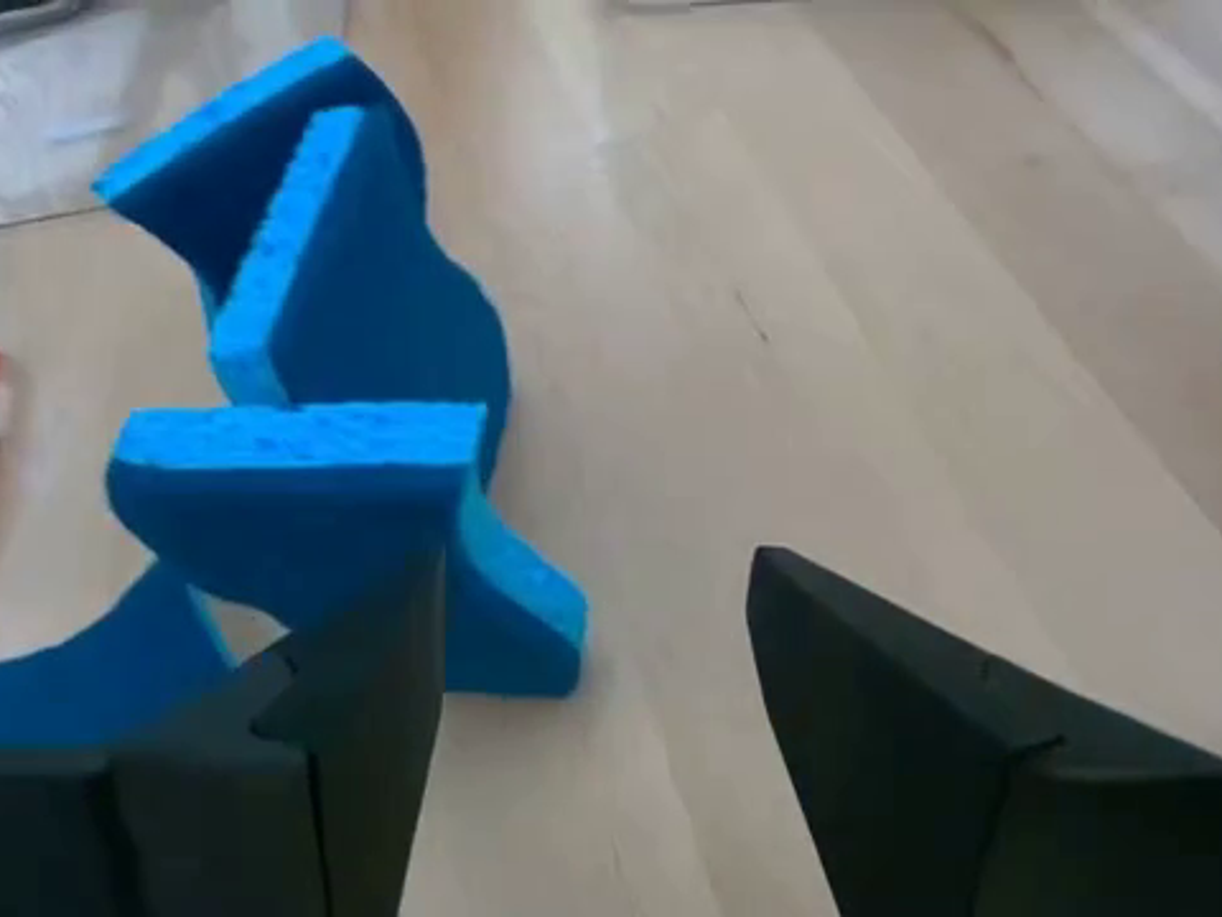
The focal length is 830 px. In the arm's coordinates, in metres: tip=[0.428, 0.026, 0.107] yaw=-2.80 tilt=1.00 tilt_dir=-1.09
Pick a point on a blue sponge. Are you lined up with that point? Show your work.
Blue sponge: pixel (72, 696)
Spot straight below the gripper: (658, 789)
Gap right in the picture ≈ -0.158 m
Gap up in the picture ≈ 0.028 m
Picture right, in the arm's axes = (cos(yaw), sin(yaw)) = (cos(-2.80), sin(-2.80)) = (-0.942, -0.335)
Picture up, in the arm's axes = (-sin(yaw), cos(yaw)) = (0.335, -0.942)
Move = gap right · picture right + gap up · picture up = -0.158 · (-0.942, -0.335) + 0.028 · (0.335, -0.942) = (0.158, 0.027) m
New position = tip + move = (0.428, 0.026) + (0.158, 0.027) = (0.586, 0.053) m
Distance to move = √(0.158² + 0.027²) = 0.160 m
Lined up (within 0.02 m)? 0.160 ≥ 0.02, so no
